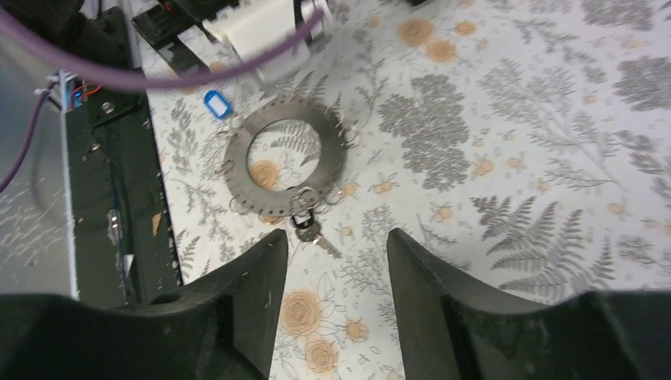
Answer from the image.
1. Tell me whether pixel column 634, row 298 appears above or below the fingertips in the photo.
below
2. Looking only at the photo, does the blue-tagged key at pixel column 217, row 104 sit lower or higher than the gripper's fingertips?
higher
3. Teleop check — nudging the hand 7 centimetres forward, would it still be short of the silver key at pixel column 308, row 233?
yes
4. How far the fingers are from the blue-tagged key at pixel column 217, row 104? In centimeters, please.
33
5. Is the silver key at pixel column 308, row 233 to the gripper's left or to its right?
left
